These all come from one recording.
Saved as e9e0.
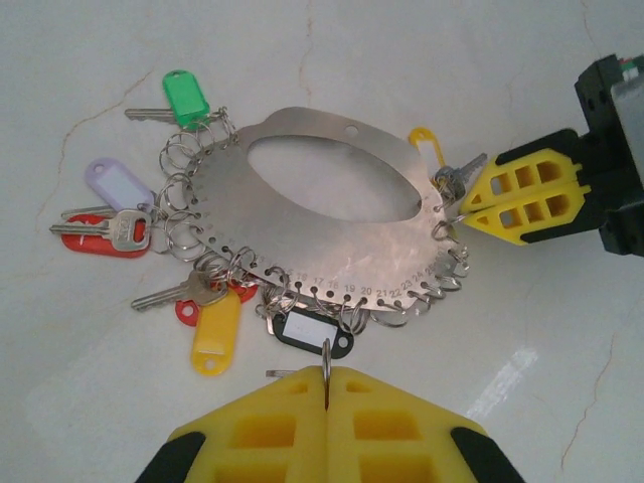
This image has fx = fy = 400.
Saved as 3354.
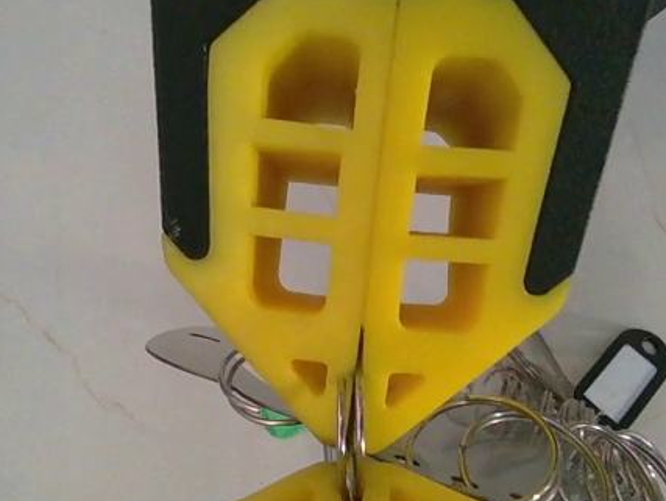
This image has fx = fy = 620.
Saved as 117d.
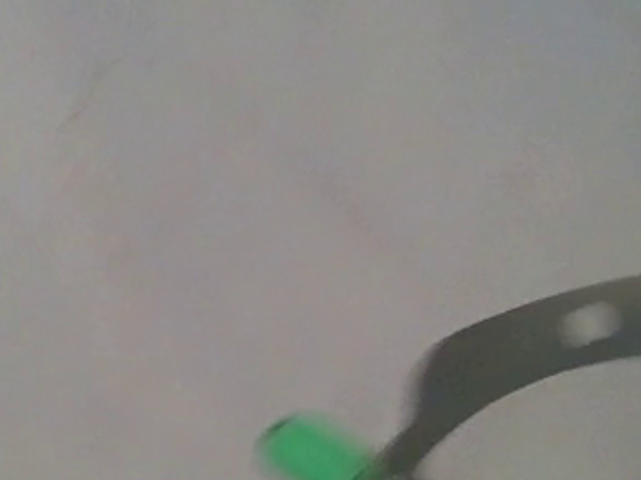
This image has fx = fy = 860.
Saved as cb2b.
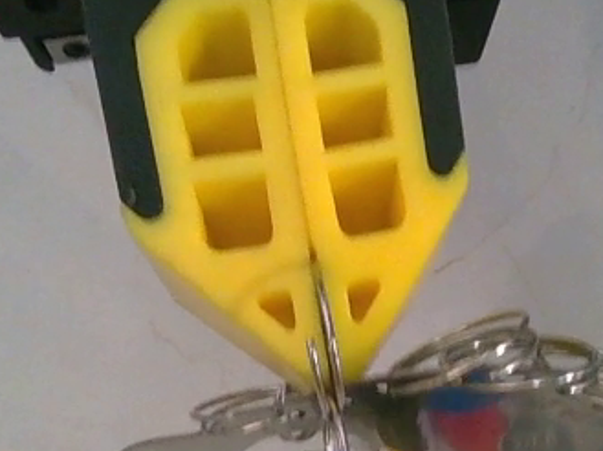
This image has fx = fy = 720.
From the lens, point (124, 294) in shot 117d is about 34.2 cm away.
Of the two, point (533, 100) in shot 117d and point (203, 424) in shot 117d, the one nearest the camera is point (203, 424) in shot 117d.
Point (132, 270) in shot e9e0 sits 22.0 cm from the camera.
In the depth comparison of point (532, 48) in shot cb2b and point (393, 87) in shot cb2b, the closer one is point (393, 87) in shot cb2b.
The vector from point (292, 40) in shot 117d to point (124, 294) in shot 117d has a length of 16.6 cm.
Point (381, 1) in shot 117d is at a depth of 44.8 cm.
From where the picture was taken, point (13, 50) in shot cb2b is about 56.5 cm away.
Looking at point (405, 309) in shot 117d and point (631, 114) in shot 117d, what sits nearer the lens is point (405, 309) in shot 117d.
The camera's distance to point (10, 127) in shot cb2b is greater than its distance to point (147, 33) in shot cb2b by 40.7 cm.
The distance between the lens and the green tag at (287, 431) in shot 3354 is 27.2 cm.
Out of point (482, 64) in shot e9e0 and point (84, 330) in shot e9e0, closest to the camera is point (84, 330) in shot e9e0.
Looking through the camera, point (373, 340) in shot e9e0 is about 23.1 cm away.
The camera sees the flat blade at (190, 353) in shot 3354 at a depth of 30.4 cm.
